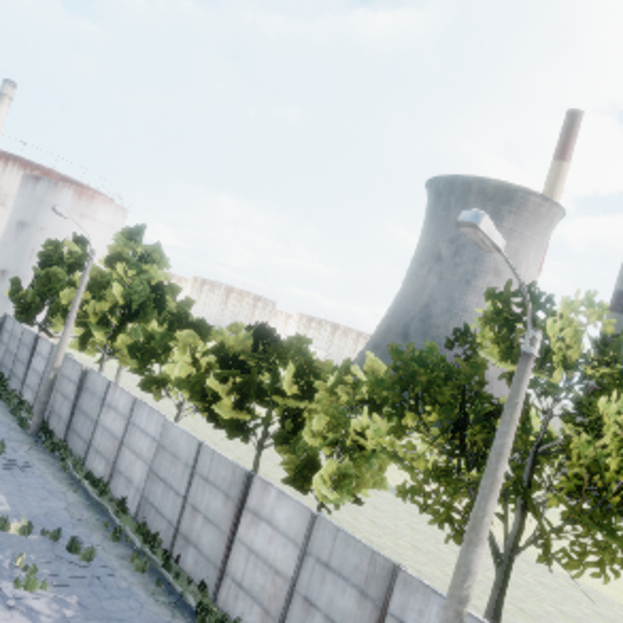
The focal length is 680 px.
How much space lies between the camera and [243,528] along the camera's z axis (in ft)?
61.9

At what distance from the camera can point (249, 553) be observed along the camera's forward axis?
18382 mm

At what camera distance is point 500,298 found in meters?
17.1

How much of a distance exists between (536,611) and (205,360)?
683 inches

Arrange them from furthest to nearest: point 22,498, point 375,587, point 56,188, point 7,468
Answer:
point 56,188
point 7,468
point 22,498
point 375,587

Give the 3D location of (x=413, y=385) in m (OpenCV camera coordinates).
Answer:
(2.20, 1.64, 15.41)

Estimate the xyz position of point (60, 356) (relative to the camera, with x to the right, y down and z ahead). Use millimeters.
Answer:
(-11676, 2053, 30665)

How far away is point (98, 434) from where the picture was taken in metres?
27.8

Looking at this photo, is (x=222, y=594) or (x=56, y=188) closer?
(x=222, y=594)

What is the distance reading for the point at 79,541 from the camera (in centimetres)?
2012

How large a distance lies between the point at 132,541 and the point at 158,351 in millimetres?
12136

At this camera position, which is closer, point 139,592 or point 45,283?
point 139,592

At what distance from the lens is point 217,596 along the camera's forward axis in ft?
62.1

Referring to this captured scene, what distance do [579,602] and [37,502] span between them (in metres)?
25.4

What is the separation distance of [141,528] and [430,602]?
11.8 metres

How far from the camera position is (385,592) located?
14.7 meters

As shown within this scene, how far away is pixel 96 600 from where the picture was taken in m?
16.6

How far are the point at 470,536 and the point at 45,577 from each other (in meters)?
11.0

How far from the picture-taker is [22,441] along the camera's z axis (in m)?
28.9

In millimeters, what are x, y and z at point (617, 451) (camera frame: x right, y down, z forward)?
(6361, 2934, 14964)

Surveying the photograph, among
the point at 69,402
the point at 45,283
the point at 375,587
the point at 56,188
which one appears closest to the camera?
the point at 375,587

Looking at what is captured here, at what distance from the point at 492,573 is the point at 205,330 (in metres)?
17.9

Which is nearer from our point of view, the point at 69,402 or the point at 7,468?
the point at 7,468
